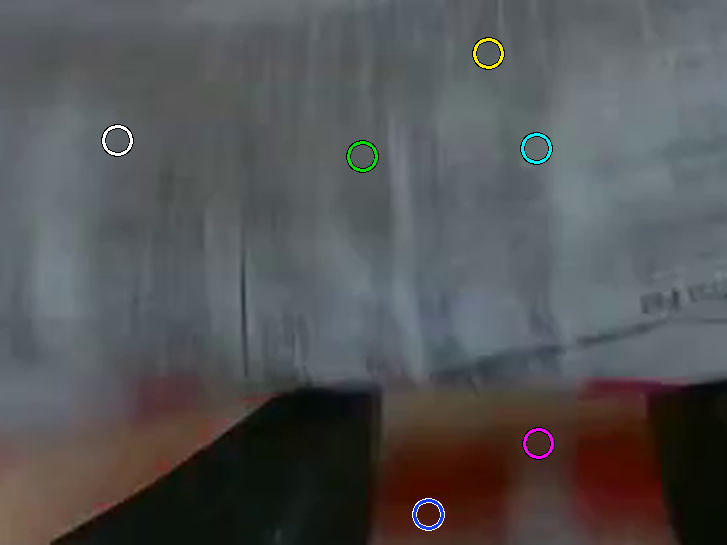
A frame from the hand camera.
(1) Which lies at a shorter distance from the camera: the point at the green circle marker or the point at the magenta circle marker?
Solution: The point at the green circle marker, it seems.
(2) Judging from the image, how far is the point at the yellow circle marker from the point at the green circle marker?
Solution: Just about 0.016 meters.
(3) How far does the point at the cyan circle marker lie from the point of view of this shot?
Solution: Estimated at 0.083 meters.
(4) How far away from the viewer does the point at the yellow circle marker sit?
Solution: Depth: 0.081 meters.
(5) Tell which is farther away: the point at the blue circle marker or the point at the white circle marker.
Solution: The point at the blue circle marker, I'd say.
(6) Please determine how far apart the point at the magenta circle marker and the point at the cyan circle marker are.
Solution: 0.055 meters
